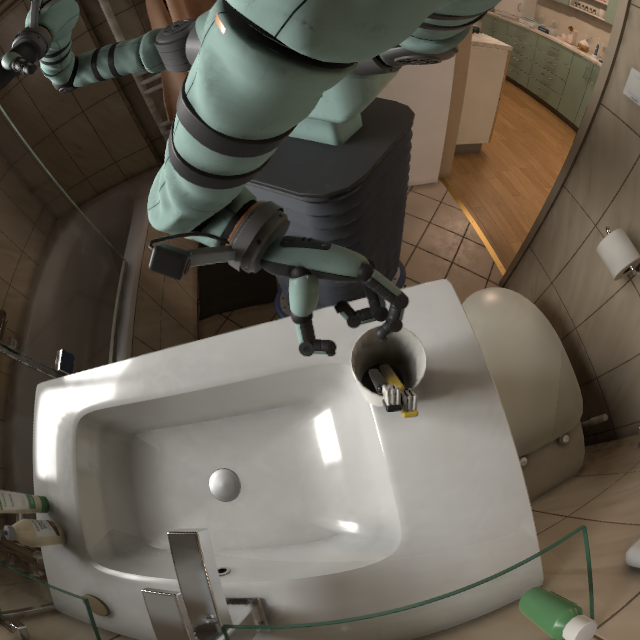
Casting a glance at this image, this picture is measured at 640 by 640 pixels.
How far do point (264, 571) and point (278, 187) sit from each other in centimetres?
61.3

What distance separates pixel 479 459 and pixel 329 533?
24.2cm

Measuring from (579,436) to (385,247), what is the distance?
0.826 meters

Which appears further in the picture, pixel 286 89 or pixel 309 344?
pixel 309 344

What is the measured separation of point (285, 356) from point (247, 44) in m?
0.378

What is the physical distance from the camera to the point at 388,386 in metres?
0.229

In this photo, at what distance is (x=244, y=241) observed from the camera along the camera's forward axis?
0.224 meters

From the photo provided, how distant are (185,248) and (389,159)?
1.219 metres

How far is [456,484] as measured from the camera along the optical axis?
31.7 cm

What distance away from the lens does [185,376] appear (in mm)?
427

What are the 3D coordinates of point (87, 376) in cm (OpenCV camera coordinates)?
(-42.8, 10.4, 44.9)

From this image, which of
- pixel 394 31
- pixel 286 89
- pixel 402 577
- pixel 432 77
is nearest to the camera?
pixel 394 31

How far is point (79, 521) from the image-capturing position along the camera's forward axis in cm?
33.1

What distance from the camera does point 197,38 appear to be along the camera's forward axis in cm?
35.3

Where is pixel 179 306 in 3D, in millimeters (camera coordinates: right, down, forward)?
(-620, -60, 1265)

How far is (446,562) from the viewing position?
0.894 ft

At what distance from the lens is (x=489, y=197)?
1584 millimetres

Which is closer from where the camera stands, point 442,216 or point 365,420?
point 365,420

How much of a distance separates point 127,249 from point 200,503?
972 mm

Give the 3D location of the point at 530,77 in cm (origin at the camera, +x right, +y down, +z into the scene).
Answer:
(233.6, -269.1, 208.6)

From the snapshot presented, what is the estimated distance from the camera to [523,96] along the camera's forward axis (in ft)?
7.527

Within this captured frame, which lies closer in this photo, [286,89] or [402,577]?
[286,89]

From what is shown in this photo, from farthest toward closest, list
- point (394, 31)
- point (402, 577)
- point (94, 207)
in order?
point (94, 207), point (402, 577), point (394, 31)
